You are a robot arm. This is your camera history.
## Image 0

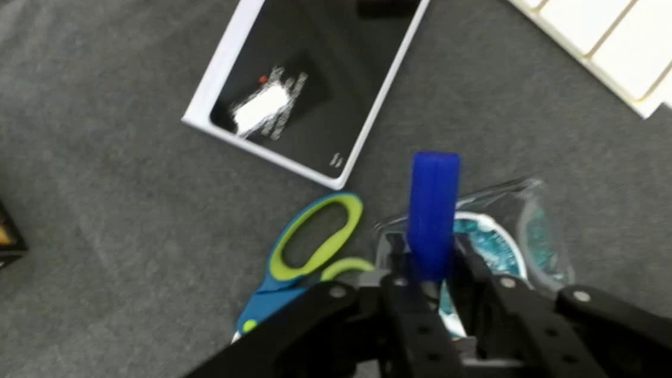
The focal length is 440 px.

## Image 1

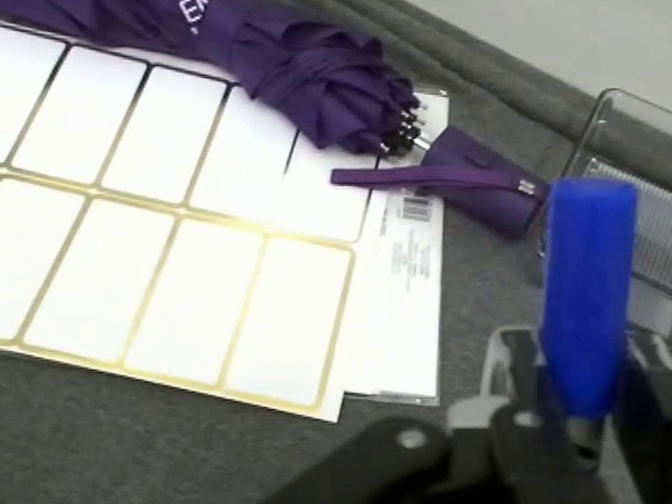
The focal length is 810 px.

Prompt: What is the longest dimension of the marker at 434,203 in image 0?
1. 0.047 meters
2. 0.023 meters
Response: 1

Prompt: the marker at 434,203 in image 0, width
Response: 0.017 meters.

